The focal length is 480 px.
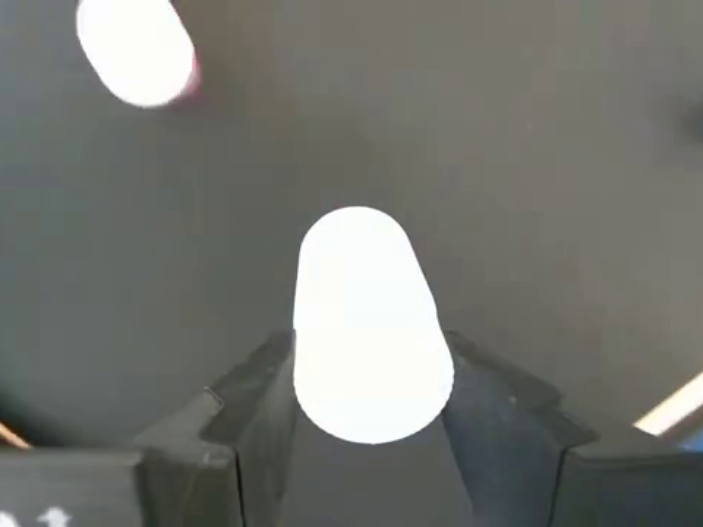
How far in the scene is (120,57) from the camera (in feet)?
0.457

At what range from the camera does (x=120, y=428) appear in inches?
9.30

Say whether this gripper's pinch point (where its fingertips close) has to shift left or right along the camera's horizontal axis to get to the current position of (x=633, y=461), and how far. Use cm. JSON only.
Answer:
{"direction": "right", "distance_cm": 2.5}

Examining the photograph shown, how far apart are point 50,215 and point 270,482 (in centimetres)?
18.0

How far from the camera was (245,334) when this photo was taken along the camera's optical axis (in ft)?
0.768

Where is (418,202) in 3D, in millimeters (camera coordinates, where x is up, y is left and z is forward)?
(29, -32, 231)

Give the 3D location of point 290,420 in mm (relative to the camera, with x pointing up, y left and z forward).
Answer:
(-30, 12, 90)

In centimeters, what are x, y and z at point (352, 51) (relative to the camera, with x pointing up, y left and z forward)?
(9.1, 0.0, 20.4)

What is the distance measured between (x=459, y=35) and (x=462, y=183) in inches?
2.58

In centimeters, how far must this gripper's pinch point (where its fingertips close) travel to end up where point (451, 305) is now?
15.1

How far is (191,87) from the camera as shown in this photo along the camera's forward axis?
194 millimetres

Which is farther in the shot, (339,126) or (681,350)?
(681,350)

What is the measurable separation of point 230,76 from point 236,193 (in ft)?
0.162

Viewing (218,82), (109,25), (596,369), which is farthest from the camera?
(596,369)

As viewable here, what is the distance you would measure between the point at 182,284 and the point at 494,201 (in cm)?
15.7

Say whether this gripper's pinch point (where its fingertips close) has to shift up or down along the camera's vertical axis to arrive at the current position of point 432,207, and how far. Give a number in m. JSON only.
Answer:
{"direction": "up", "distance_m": 0.048}

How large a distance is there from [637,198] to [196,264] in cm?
22.7

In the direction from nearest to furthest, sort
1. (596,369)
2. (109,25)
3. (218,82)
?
(109,25)
(218,82)
(596,369)

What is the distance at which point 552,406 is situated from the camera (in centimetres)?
7.1

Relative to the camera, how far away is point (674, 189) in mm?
258

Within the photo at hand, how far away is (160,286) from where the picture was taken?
218 millimetres

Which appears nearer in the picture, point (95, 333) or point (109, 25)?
point (109, 25)

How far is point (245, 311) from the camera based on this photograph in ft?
0.755

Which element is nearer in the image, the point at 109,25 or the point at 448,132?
the point at 109,25

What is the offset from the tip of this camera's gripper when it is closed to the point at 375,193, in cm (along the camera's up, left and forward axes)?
(5.3, -0.7, 11.6)

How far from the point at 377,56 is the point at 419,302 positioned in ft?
0.476

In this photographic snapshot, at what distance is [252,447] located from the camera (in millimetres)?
63
